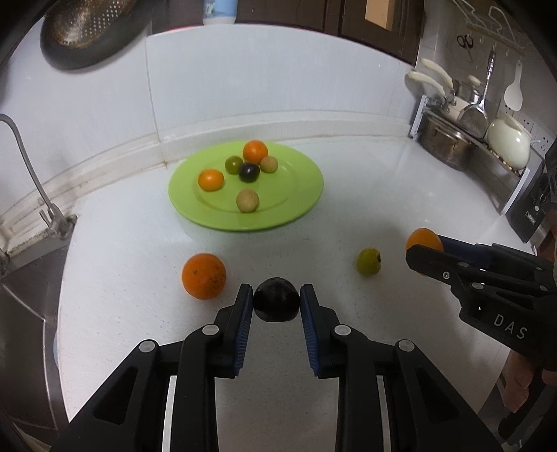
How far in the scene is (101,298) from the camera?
16.8cm

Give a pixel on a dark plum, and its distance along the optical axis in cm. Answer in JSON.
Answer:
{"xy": [277, 305], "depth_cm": 11.1}

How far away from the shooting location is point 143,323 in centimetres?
15.9

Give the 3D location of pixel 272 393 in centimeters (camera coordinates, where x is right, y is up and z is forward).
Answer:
(-0.3, -12.2, 13.3)

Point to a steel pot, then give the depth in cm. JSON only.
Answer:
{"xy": [449, 148], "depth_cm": 42.3}

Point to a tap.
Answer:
[57, 221]

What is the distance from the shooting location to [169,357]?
6.5 cm

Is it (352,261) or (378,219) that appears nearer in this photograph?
(352,261)

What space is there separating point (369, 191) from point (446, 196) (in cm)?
21.1

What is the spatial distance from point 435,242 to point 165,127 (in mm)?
410

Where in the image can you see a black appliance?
[533,209]

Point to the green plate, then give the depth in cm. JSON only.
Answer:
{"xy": [299, 195], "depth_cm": 27.1}

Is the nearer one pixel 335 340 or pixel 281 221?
pixel 335 340

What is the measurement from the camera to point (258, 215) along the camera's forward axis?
0.24m

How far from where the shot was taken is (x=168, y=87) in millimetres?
253

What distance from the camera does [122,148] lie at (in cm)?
28.6

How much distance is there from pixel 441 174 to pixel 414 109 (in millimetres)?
269

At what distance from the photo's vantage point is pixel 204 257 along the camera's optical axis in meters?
0.17

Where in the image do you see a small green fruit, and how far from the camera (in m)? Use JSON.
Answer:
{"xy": [368, 261], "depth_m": 0.197}

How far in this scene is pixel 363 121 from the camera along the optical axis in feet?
1.49

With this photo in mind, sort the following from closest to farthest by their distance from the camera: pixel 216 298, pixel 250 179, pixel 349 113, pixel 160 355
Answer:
pixel 160 355 < pixel 216 298 < pixel 250 179 < pixel 349 113

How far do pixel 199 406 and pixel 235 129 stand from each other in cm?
40.0

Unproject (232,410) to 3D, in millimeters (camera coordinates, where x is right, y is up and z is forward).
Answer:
(-34, -133, 121)
